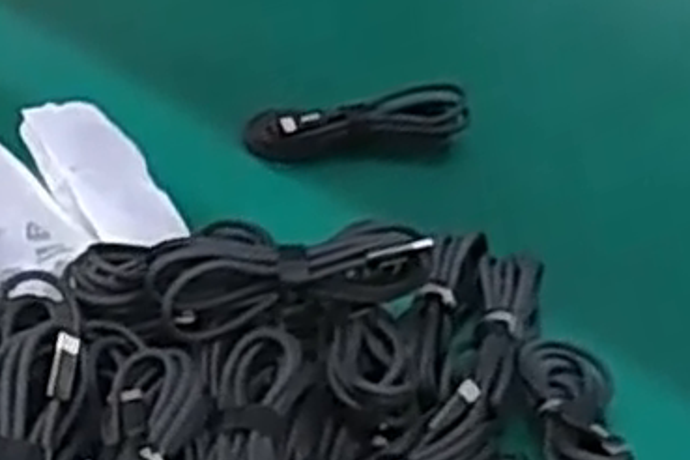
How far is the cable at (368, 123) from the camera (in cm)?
68.3
